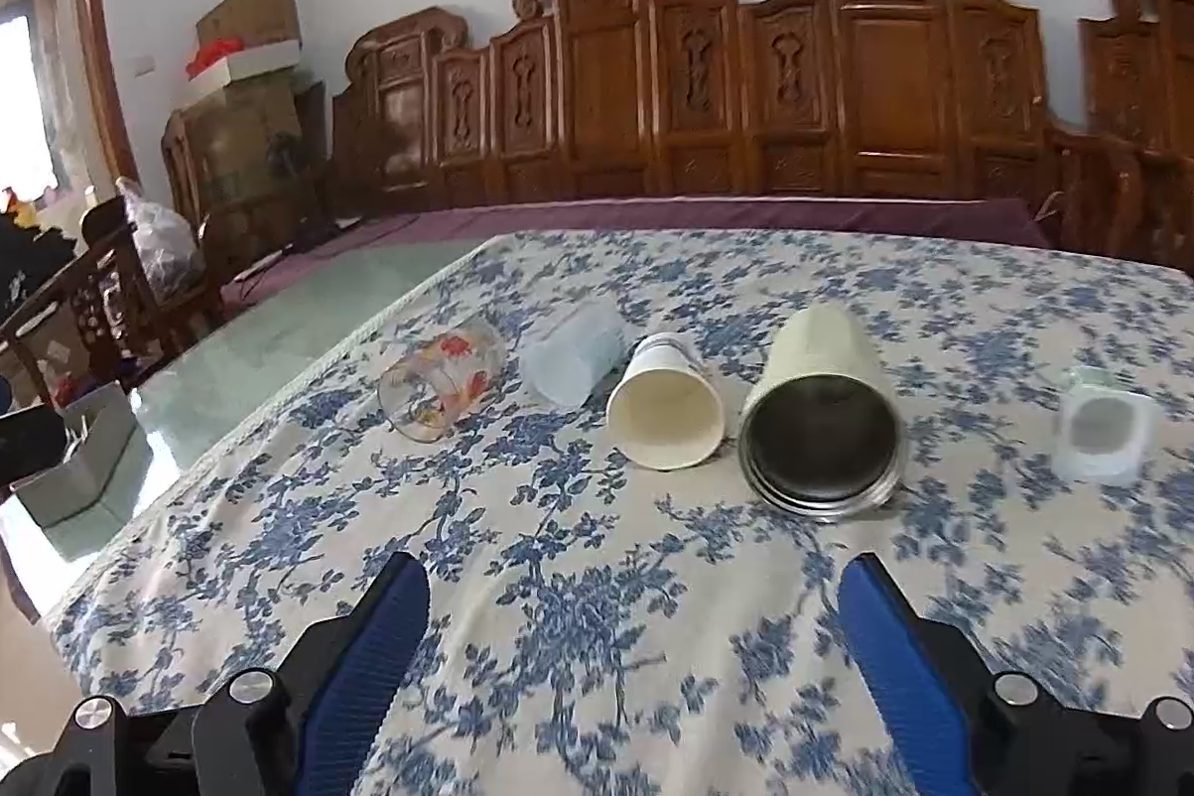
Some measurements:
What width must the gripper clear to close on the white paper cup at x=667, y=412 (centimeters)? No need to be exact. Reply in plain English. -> The breadth of the white paper cup at x=667, y=412 is about 7 centimeters.
